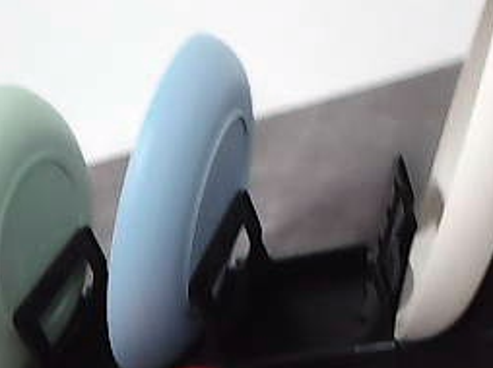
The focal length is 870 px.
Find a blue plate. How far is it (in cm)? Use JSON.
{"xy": [187, 175], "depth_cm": 42.2}
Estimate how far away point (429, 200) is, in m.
0.517
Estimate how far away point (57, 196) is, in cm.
55.4
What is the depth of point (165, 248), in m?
0.424
